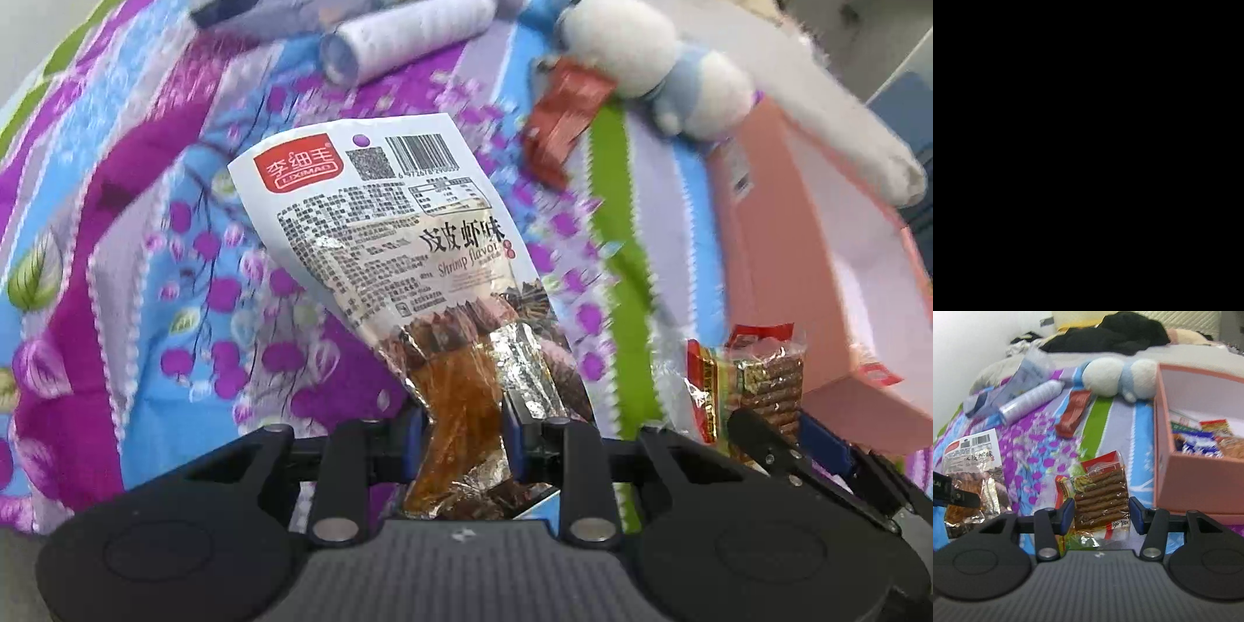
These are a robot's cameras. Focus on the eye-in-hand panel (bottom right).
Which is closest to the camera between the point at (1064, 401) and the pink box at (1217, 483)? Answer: the pink box at (1217, 483)
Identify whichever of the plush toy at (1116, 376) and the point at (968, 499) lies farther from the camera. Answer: the plush toy at (1116, 376)
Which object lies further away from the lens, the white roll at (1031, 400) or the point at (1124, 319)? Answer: the point at (1124, 319)
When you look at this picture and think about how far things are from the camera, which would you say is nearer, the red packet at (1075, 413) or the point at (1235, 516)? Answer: the point at (1235, 516)
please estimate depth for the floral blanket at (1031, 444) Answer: 36.7 cm
